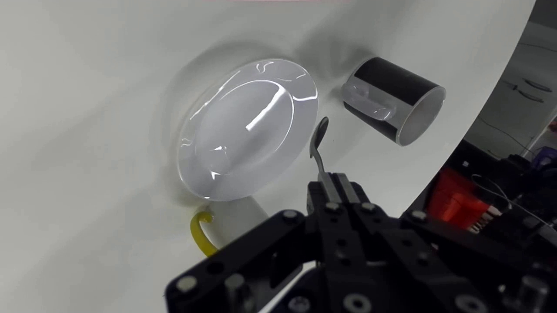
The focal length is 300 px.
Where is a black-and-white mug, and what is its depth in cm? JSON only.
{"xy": [394, 84], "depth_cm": 37.4}
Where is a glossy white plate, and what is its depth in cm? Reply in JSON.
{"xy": [244, 130], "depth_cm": 34.6}
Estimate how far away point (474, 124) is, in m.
2.382
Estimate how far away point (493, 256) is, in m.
0.098
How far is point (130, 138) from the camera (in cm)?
27.1
